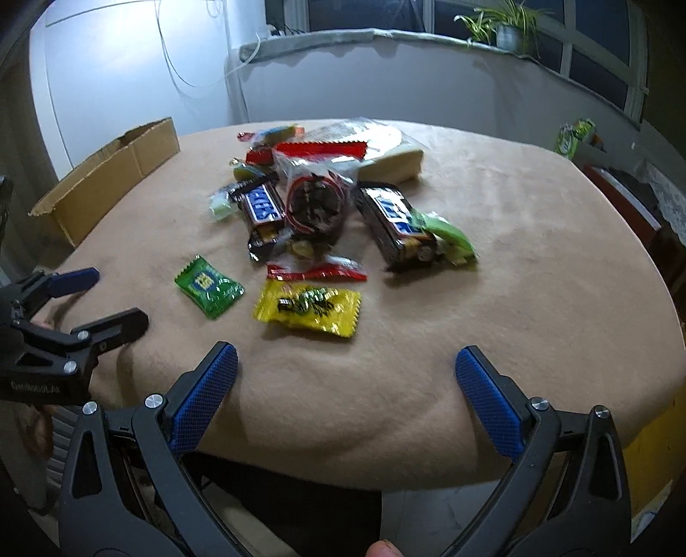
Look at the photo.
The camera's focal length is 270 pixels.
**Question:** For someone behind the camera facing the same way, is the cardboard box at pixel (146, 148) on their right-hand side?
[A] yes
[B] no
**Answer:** [B] no

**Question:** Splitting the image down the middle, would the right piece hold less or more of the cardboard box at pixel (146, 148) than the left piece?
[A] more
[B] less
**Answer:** [B] less

